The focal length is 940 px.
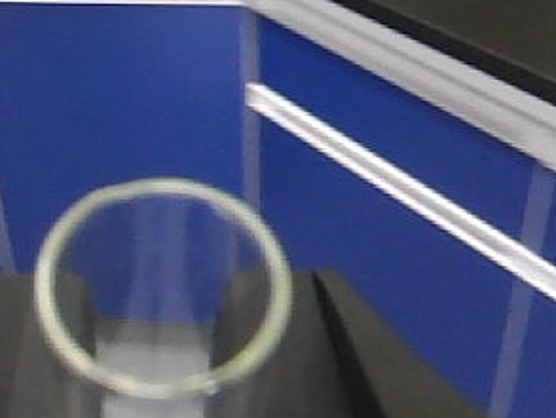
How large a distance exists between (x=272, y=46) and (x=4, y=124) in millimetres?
387

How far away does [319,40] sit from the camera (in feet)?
3.379

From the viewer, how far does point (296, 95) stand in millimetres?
1115

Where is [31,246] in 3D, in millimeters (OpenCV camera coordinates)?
(-362, 57, 1369)

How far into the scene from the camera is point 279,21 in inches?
42.06

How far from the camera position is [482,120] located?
907 mm

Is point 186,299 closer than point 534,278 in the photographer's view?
Yes

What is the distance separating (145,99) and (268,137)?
0.165 meters

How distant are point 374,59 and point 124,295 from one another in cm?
90.0

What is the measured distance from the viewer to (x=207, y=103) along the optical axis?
46.87 inches

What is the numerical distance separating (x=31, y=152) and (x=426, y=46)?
1.977ft

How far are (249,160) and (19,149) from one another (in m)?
0.313

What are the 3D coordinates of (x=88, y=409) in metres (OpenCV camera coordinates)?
(-0.017, 0.017, 0.083)

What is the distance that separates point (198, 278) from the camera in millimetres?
104

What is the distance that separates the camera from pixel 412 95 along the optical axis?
96.7 centimetres

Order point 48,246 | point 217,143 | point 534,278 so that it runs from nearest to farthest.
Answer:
1. point 48,246
2. point 534,278
3. point 217,143

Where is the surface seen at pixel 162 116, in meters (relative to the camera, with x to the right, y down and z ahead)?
(-0.148, -0.118, 1.205)

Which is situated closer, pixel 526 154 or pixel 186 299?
pixel 186 299

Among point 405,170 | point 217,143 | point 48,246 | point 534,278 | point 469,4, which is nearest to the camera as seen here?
point 48,246

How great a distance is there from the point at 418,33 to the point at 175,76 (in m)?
0.379

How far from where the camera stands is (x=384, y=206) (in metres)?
1.083

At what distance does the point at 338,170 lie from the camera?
1117mm

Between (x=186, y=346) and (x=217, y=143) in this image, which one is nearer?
(x=186, y=346)
